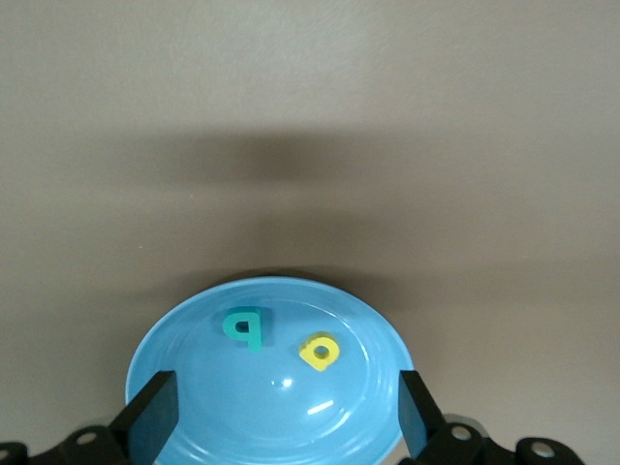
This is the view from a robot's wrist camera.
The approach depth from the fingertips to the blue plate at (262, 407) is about 11.4 centimetres.
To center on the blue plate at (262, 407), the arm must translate left.
